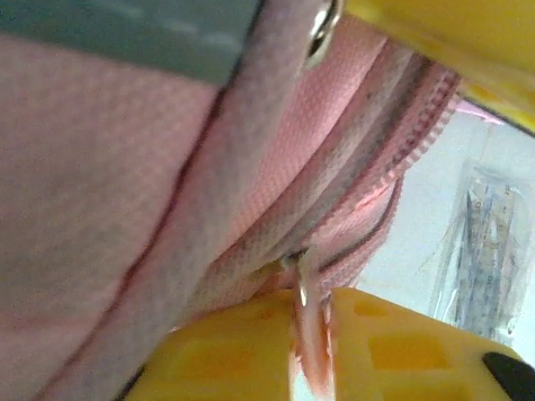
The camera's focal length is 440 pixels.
* **TCP correction for the bag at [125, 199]:** left 2.3 cm, up 4.4 cm
